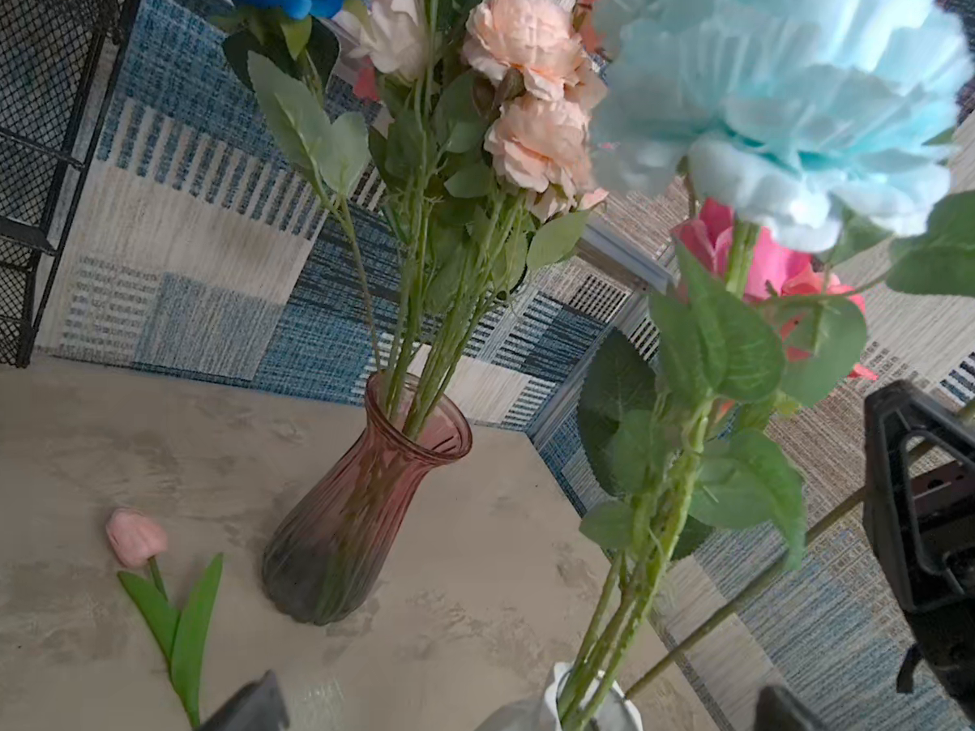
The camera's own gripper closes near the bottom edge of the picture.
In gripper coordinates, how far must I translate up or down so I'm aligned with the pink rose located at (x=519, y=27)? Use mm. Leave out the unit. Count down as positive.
-128
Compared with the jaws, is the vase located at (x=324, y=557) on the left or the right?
left
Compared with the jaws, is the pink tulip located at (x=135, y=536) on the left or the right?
left
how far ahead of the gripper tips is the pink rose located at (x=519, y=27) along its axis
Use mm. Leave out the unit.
298
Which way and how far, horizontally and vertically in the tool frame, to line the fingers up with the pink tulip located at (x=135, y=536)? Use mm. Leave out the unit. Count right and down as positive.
[-300, 187]
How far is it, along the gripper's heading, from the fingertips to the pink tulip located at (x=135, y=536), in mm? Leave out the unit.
273
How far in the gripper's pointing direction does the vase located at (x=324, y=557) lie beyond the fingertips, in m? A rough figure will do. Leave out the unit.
0.30
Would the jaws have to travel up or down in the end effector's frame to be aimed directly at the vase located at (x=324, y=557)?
down
